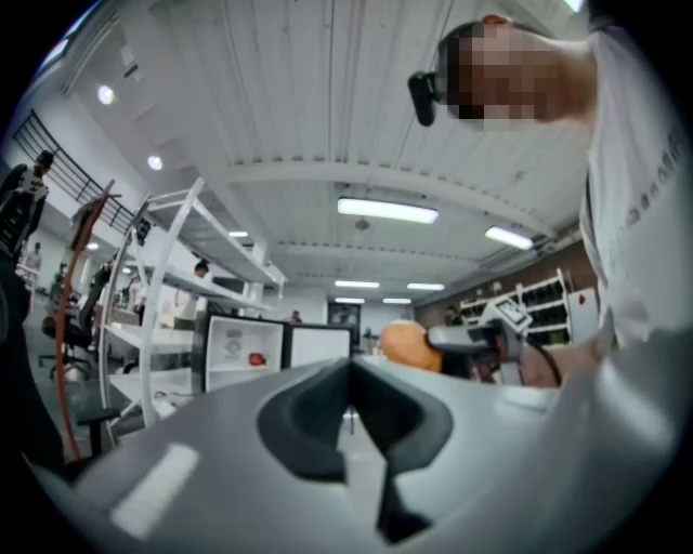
Q: Is it the case that pixel (x=431, y=252) is closer to the camera than pixel (x=337, y=195)?
A: No
Q: Tell me how far into the scene pixel (x=287, y=261) sits, measured from the camera. Round it. Tell me briefly.
A: The range from the camera to pixel (x=287, y=261) is 4.1 metres.
Q: Give me the range from the camera to pixel (x=311, y=359). Round it. Tell me briefly.
A: The camera sees pixel (x=311, y=359) at a depth of 0.8 metres.
